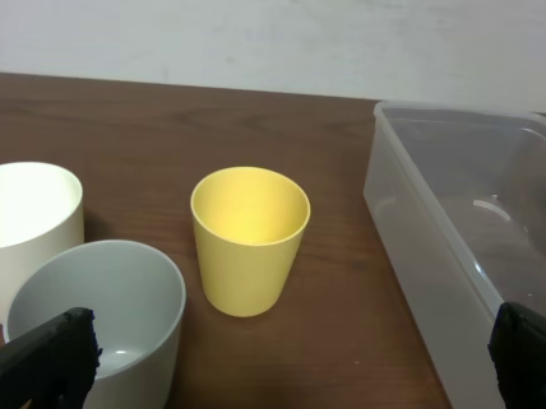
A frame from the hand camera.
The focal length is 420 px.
After a 180-degree roll of the camera about its lens axis, is the yellow cup located at [250, 205] pictured to the left or right of the white cup located at [4, 219]?
left
In the picture, is moving to the white cup located at [4, 219] from the centre a move towards or away from the left edge?
towards
Suppose the picture is rotated 270 degrees counterclockwise. Is the container located at [463, 180] then in the top or bottom half?
bottom
